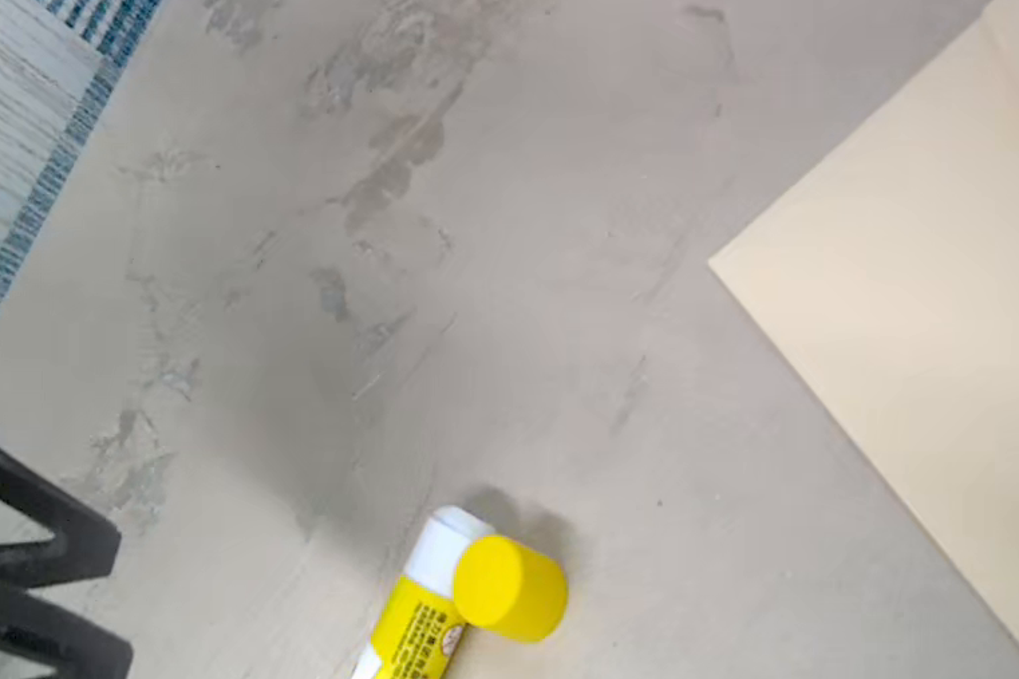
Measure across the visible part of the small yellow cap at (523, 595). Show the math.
True size ≈ 3.3 cm
Endpoints: (457, 567), (564, 612)
Size in pixels = √((564 − 457)² + (612 − 567)²) = 116 px
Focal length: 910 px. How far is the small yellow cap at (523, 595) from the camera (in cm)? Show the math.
Depth = focal length × true size / size in pixels = 910 × 3.3 / 116 = 25.9 cm
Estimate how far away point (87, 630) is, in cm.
20.4
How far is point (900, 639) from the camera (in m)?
0.209
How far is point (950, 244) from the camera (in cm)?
23.3
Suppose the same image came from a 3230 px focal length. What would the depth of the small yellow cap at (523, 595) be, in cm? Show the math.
Depth = focal length × true size / size in pixels = 3230 × 3.3 / 116 = 91.9 cm
